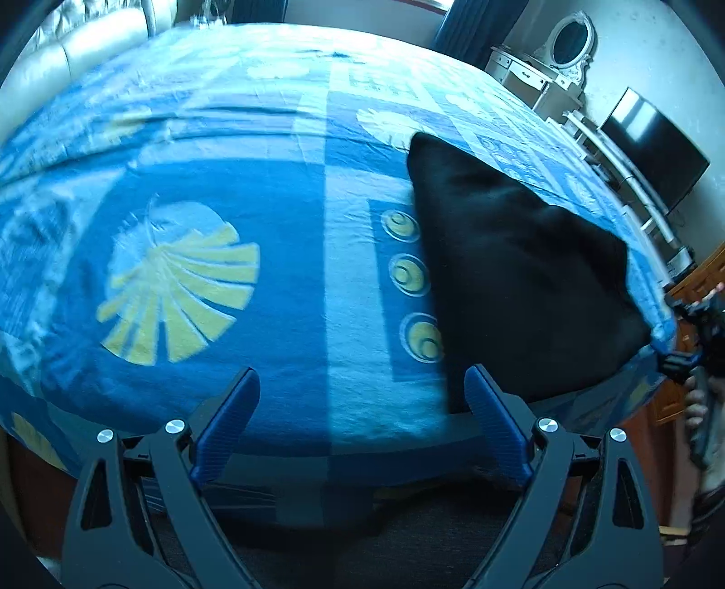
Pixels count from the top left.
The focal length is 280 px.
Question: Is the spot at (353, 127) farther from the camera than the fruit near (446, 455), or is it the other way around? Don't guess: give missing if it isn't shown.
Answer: missing

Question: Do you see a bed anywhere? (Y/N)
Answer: Y.

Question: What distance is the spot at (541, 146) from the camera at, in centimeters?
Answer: 53.7 centimeters.

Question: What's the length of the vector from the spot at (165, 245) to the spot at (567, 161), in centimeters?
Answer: 90.5 centimeters.

